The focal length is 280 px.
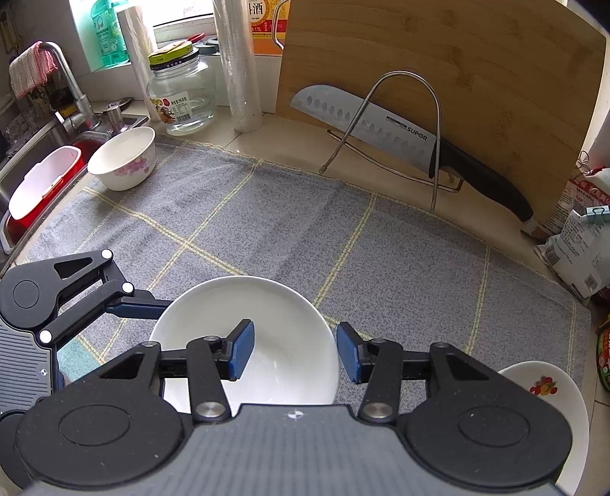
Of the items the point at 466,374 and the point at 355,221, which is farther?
the point at 355,221

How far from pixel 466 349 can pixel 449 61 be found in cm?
27.9

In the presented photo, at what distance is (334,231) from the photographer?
29.4 centimetres

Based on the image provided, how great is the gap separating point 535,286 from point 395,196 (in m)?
0.20

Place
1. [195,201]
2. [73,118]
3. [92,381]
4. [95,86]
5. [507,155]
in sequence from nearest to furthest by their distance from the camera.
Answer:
[92,381] < [507,155] < [195,201] < [73,118] < [95,86]

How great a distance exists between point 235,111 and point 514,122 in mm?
375

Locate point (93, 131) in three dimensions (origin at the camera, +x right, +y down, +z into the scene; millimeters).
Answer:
(-483, -312, 499)

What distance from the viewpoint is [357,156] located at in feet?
1.18

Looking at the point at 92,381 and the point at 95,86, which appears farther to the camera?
the point at 95,86

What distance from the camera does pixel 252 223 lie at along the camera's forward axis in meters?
0.30

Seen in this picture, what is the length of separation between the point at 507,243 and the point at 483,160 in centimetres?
11.3

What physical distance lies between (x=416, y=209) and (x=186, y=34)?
62.9 centimetres

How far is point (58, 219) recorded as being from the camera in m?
0.33

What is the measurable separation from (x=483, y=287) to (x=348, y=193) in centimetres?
18.7

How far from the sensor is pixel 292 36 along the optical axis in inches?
10.00

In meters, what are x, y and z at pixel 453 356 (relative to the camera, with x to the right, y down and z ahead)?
(0.052, 0.032, 0.080)

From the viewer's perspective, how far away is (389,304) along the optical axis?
24.7 centimetres

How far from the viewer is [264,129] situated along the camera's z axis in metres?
0.41

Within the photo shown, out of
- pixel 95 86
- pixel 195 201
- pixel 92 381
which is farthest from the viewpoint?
pixel 95 86

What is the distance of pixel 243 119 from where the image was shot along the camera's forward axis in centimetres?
39.1

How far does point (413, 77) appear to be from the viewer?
0.20m

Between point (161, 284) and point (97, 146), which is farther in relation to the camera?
point (97, 146)

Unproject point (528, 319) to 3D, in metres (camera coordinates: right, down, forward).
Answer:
(0.250, 0.062, 0.223)
